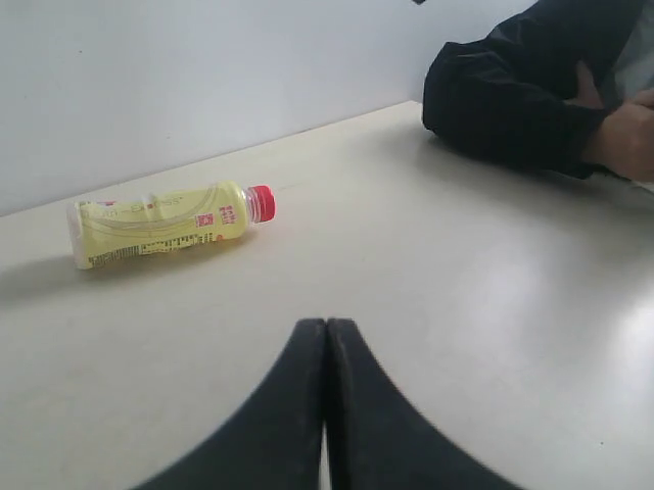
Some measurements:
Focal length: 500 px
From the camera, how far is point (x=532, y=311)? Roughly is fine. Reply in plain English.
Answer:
From where the picture was taken, point (x=532, y=311) is about 18 inches away.
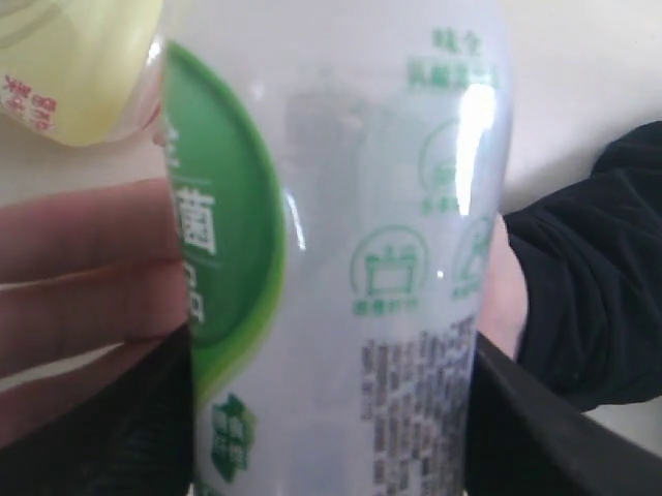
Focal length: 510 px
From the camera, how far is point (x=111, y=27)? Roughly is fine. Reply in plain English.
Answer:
From where the picture was taken, point (x=111, y=27) is about 5 inches away.
